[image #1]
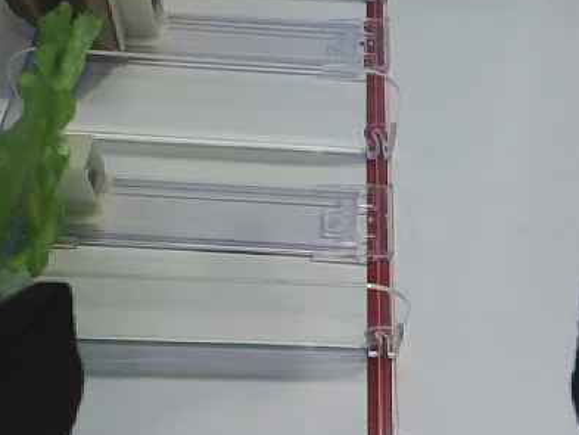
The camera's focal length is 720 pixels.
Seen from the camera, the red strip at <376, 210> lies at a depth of 33.7 cm.
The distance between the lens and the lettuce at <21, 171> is 24.2 cm.
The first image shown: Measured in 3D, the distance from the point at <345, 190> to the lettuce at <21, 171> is 15.3 cm.
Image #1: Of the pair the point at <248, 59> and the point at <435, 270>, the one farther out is the point at <248, 59>.
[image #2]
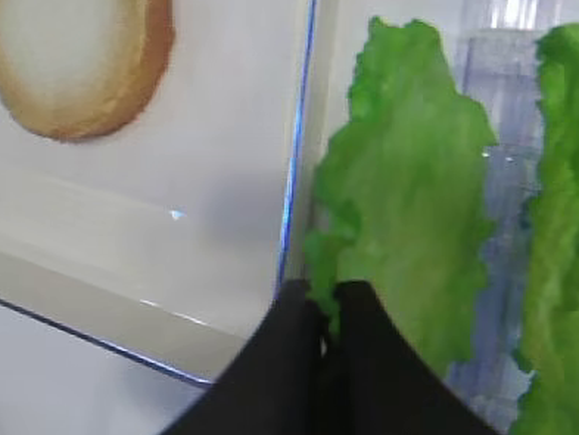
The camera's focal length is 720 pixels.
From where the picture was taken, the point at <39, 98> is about 28.3 cm away.
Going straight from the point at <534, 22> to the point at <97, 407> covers 22.9 cm.
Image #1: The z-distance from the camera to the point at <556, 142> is 36.2 cm.
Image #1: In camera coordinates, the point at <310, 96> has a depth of 37.6 cm.
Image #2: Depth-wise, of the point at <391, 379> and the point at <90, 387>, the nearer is the point at <391, 379>.
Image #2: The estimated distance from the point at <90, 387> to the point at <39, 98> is 12.1 cm.
